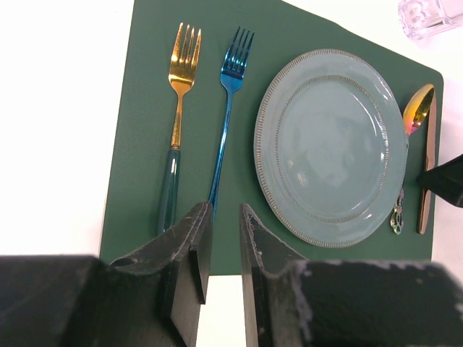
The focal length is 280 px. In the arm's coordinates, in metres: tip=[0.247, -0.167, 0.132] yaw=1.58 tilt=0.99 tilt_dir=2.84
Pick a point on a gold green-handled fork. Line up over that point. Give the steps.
Gold green-handled fork: pixel (184, 63)
Spot straight below the gripper: (176, 196)
Offset right in the picture ≈ 0.004 m
Offset up in the picture ≈ 0.123 m
Picture right, in the arm's axes = (cos(yaw), sin(yaw)) = (cos(1.58), sin(1.58)) = (-0.009, 1.000)
Picture up, in the arm's axes = (-sin(yaw), cos(yaw)) = (-1.000, -0.009)
Move = offset right × picture right + offset up × picture up = 0.004 × (-0.009, 1.000) + 0.123 × (-1.000, -0.009) = (-0.123, 0.003) m
Goal = tip + move = (0.247, -0.167) + (-0.123, 0.003) = (0.124, -0.164) m
Length of the move = √((-0.123)² + 0.003²) = 0.123 m
Lined up already (within 0.02 m)? 0.123 ≥ 0.02, so no
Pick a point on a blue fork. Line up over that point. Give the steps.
Blue fork: pixel (232, 72)
Spot straight below the gripper: (176, 196)
Offset right in the picture ≈ 0.053 m
Offset up in the picture ≈ 0.123 m
Picture right, in the arm's axes = (cos(yaw), sin(yaw)) = (cos(1.58), sin(1.58)) = (-0.009, 1.000)
Picture up, in the arm's axes = (-sin(yaw), cos(yaw)) = (-1.000, -0.009)
Move = offset right × picture right + offset up × picture up = 0.053 × (-0.009, 1.000) + 0.123 × (-1.000, -0.009) = (-0.123, 0.052) m
Goal = tip + move = (0.247, -0.167) + (-0.123, 0.052) = (0.124, -0.115) m
Length of the move = √((-0.123)² + 0.052²) = 0.134 m
Lined up already (within 0.02 m)? 0.134 ≥ 0.02, so no
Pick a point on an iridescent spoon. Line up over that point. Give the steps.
Iridescent spoon: pixel (417, 110)
Spot straight below the gripper: (176, 196)
Offset right in the picture ≈ 0.316 m
Offset up in the picture ≈ 0.114 m
Picture right, in the arm's axes = (cos(yaw), sin(yaw)) = (cos(1.58), sin(1.58)) = (-0.009, 1.000)
Picture up, in the arm's axes = (-sin(yaw), cos(yaw)) = (-1.000, -0.009)
Move = offset right × picture right + offset up × picture up = 0.316 × (-0.009, 1.000) + 0.114 × (-1.000, -0.009) = (-0.117, 0.315) m
Goal = tip + move = (0.247, -0.167) + (-0.117, 0.315) = (0.130, 0.148) m
Length of the move = √((-0.117)² + 0.315²) = 0.336 m
Lined up already (within 0.02 m)? 0.336 ≥ 0.02, so no
